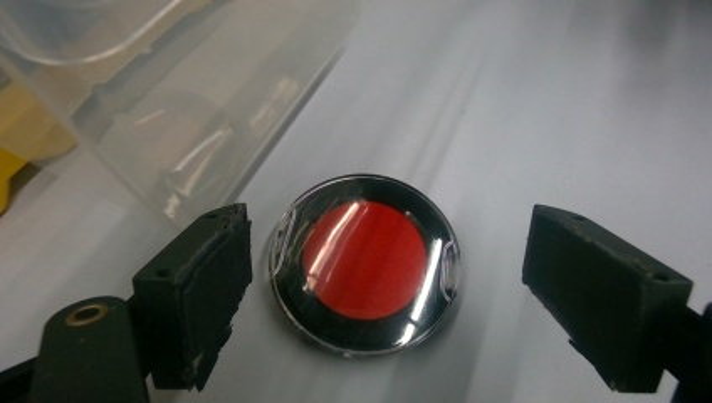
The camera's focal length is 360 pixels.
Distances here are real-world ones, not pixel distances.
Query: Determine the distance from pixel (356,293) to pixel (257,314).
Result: 1.3 inches.
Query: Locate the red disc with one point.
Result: (363,261)
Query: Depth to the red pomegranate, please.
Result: I can't find the red pomegranate in this picture.
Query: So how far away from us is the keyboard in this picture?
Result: I can't tell, because I don't see any keyboard.
